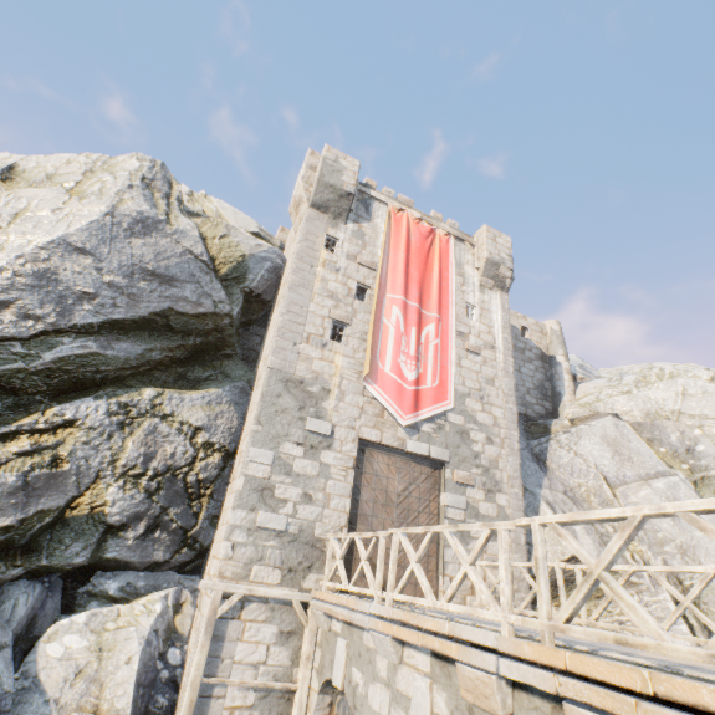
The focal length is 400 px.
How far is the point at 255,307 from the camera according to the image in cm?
1464

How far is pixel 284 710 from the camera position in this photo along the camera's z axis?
804 cm

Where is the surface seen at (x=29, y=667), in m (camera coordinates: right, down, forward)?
(-6.04, 5.70, 7.01)

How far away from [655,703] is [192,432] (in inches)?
408

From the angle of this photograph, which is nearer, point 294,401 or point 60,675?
point 60,675

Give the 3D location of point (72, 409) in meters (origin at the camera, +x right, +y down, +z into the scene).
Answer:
(-6.55, 1.21, 8.99)

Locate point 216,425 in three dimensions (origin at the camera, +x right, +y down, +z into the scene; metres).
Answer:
(-4.04, 1.97, 11.30)

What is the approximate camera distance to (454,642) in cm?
480

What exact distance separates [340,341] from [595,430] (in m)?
12.1

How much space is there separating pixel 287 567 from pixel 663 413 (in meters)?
18.8

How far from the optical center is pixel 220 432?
37.1 ft

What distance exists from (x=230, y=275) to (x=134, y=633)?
413 inches

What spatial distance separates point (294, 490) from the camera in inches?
393

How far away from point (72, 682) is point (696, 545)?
58.1ft

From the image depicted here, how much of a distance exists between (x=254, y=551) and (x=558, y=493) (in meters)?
11.5

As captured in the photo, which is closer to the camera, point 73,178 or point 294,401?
point 294,401

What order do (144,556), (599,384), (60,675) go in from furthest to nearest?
(599,384), (144,556), (60,675)

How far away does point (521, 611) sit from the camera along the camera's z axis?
8828 mm

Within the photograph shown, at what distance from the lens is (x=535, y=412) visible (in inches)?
762

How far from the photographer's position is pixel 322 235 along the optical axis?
45.8 ft

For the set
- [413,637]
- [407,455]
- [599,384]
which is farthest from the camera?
[599,384]

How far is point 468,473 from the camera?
12.4 metres
